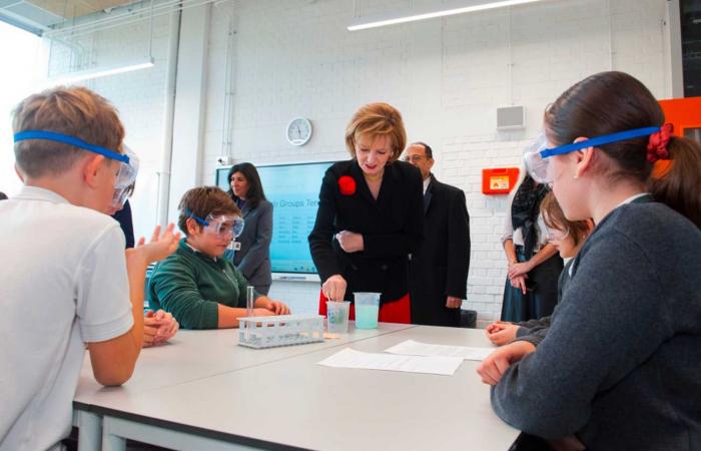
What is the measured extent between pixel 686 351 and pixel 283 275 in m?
4.41

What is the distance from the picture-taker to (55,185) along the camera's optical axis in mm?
1015

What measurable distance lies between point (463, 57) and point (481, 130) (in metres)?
0.68

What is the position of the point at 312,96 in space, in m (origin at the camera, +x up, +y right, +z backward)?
(1.26, -0.37, -5.13)

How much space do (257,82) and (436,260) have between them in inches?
127

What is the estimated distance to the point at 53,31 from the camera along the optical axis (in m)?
6.46

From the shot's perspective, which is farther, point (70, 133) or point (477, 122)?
point (477, 122)

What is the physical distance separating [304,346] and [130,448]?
56cm

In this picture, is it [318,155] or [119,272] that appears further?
[318,155]

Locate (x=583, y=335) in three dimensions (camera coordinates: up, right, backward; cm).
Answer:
(-15, 33, -74)

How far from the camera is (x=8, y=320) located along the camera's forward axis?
850 mm

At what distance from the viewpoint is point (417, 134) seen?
15.0ft

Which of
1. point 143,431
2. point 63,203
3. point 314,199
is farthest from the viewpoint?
point 314,199

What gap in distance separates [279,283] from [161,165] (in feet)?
6.42

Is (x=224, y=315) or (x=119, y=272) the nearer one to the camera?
(x=119, y=272)

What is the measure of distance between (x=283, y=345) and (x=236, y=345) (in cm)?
13

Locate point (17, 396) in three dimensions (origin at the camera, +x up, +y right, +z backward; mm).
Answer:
(-275, -537, -842)

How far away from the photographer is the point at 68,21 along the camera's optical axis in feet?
21.0

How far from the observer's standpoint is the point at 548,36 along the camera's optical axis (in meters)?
4.20

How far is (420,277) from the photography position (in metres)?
3.13

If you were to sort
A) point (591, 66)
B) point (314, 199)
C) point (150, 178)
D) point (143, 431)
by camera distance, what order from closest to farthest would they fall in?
1. point (143, 431)
2. point (591, 66)
3. point (314, 199)
4. point (150, 178)

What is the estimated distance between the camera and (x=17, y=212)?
0.94 metres

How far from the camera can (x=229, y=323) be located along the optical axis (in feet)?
5.91
